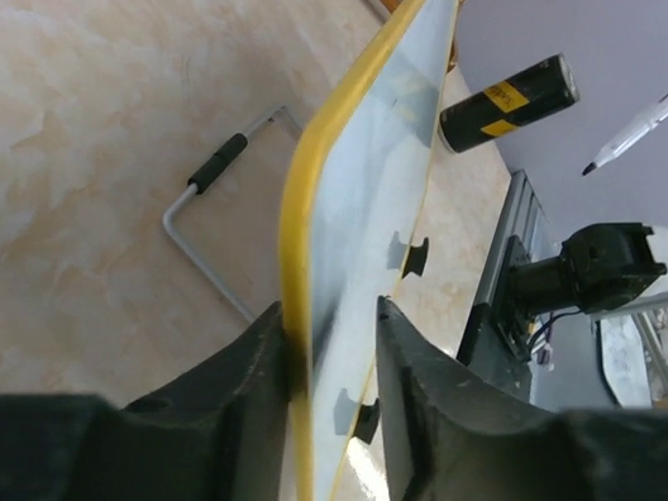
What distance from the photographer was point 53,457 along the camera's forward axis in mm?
33

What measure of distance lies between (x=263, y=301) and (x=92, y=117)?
12.9 cm

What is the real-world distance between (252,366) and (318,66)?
0.366 metres

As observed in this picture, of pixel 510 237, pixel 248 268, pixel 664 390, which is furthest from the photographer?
pixel 664 390

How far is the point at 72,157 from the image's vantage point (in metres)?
0.216

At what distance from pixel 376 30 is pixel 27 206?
0.433 meters

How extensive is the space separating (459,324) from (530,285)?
0.150 meters

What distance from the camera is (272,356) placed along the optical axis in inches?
3.86

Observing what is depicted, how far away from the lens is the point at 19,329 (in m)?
0.180

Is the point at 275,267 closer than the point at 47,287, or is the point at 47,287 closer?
the point at 47,287

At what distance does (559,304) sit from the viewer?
56.5cm

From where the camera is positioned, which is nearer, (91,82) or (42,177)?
(42,177)

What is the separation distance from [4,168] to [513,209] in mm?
666

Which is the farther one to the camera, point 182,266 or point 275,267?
point 275,267

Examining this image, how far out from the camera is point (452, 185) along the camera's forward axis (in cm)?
57.0

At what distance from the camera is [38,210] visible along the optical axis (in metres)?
0.198

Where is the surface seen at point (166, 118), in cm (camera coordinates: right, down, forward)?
(-9.0, -7.1, 26.4)

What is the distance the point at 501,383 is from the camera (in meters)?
0.501

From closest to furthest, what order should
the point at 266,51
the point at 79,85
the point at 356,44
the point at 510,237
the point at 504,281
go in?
the point at 79,85 < the point at 266,51 < the point at 356,44 < the point at 504,281 < the point at 510,237

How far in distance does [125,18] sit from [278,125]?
115 millimetres

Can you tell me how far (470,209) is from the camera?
0.593m

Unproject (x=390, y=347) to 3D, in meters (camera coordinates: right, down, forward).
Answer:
(0.012, 0.021, 0.105)

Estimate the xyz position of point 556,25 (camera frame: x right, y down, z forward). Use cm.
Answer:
(32.3, -32.6, 71.4)
